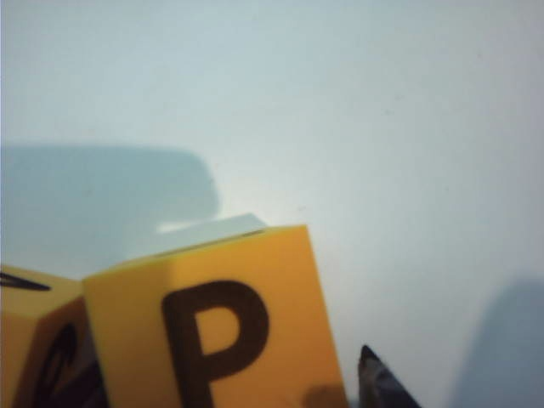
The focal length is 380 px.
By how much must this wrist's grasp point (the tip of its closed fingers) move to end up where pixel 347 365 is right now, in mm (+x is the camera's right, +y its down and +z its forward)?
(34, 21, 47)

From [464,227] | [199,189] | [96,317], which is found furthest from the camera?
[464,227]

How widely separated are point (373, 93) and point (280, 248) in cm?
9.0

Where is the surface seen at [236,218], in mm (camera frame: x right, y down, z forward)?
(-15, 5, 137)

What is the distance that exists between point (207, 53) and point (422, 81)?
85 millimetres

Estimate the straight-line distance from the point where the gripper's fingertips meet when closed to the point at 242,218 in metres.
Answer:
0.054

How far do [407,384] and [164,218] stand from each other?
109 millimetres

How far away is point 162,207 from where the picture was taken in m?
0.132

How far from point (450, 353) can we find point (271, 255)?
0.103 meters

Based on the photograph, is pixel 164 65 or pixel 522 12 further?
pixel 522 12

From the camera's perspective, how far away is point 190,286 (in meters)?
0.085

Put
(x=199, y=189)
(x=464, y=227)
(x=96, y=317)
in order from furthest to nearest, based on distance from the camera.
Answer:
1. (x=464, y=227)
2. (x=199, y=189)
3. (x=96, y=317)

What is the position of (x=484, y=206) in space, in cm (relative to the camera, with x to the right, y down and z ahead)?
(8.4, 0.1, 15.8)

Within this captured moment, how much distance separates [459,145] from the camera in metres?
0.158

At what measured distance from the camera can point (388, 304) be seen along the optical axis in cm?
14.7

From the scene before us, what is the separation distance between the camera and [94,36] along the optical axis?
0.430 ft

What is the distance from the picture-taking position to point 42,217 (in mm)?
125

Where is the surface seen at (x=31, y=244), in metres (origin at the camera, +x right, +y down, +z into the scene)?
(-0.079, 0.013, 0.123)

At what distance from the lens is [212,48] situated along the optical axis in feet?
0.457

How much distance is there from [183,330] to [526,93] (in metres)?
0.169

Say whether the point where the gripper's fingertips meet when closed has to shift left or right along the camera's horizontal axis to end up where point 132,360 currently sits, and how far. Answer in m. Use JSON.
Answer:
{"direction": "left", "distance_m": 0.022}

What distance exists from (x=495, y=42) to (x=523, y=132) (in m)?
0.040

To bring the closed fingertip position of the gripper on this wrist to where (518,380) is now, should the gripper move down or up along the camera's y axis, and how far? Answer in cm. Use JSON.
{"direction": "down", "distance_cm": 3.3}

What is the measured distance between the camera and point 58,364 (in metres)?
0.099

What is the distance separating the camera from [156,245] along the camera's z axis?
0.131 metres

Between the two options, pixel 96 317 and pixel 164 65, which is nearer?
pixel 96 317
